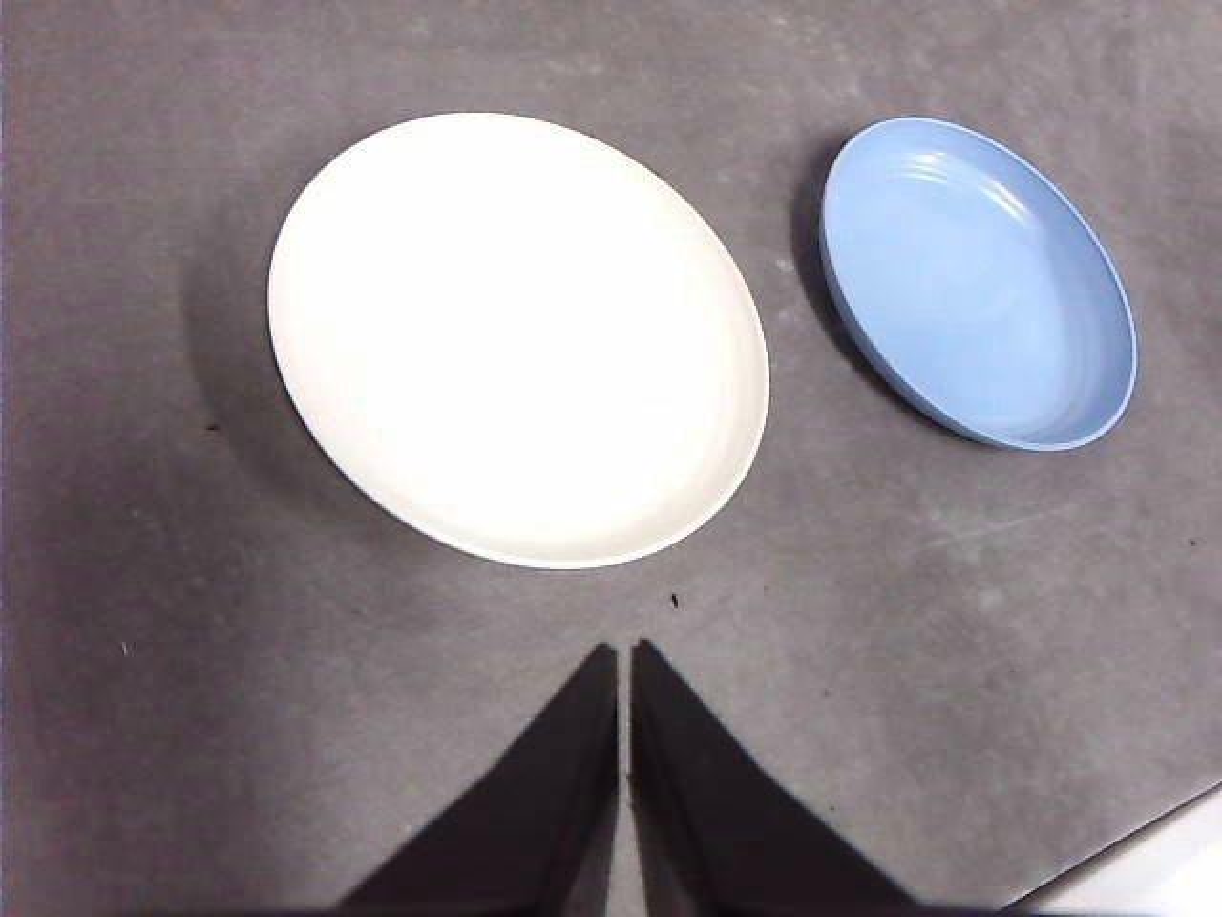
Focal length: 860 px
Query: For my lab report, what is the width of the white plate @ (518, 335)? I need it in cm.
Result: 20.2 centimeters
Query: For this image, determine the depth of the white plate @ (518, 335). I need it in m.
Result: 0.368 meters
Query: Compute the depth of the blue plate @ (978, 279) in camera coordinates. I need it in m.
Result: 0.488 meters
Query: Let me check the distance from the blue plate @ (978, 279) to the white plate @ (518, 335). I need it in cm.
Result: 27.5 centimeters
